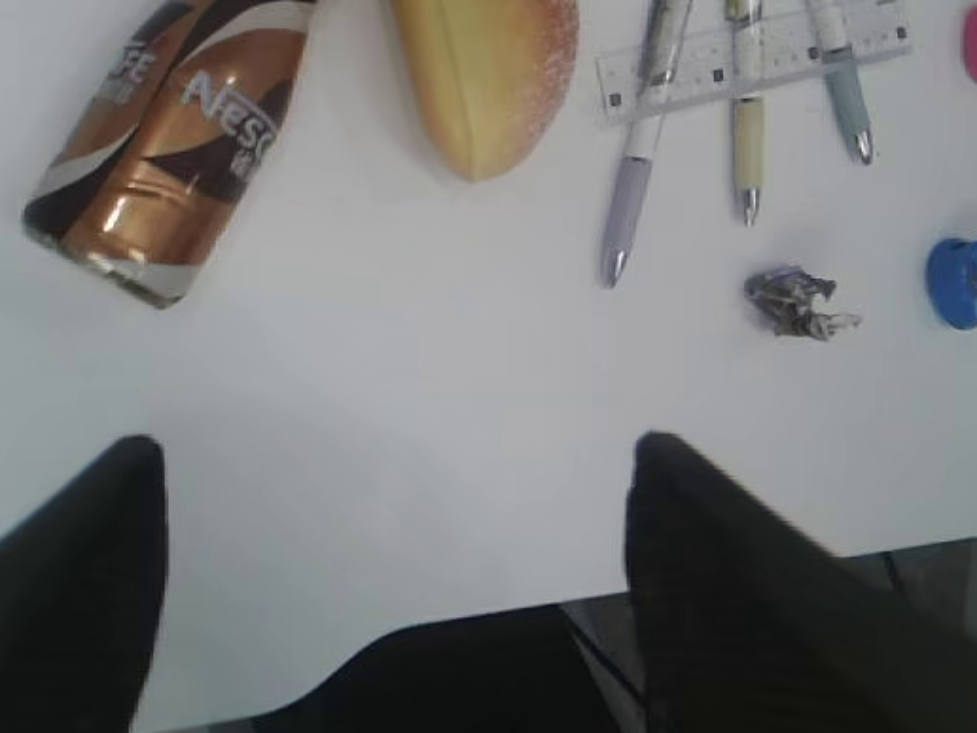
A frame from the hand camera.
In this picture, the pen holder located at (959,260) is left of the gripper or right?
right
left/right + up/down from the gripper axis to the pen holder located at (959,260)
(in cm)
26.8 to the right, then 8.7 down
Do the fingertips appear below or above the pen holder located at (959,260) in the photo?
below
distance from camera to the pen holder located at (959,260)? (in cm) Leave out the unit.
44.3
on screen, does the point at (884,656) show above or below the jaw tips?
below
